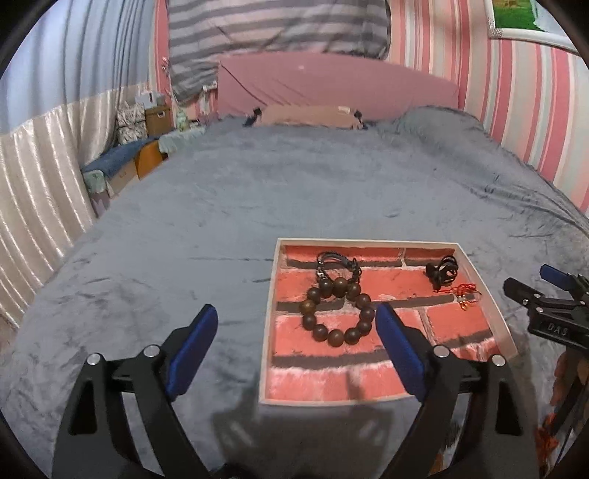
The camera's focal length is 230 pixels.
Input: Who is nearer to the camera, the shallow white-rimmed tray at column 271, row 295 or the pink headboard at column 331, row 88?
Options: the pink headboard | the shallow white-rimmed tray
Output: the shallow white-rimmed tray
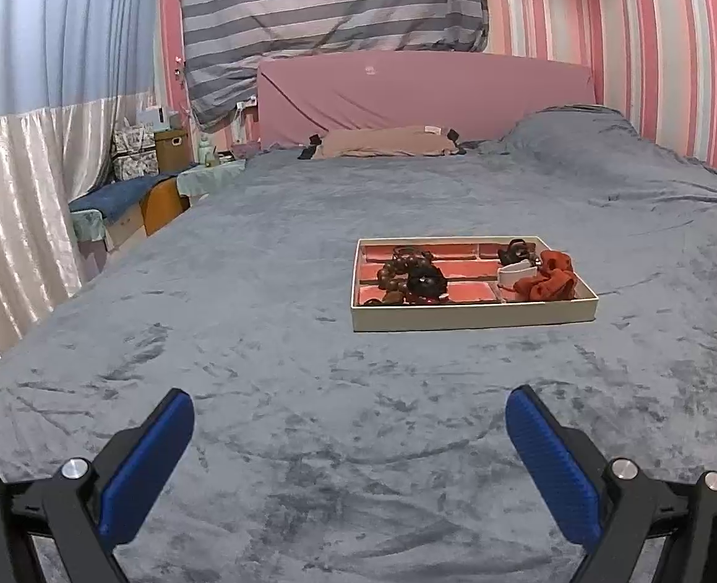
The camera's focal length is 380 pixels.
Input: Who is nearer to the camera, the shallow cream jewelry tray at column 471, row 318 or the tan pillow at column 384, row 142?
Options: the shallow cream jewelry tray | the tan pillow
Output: the shallow cream jewelry tray
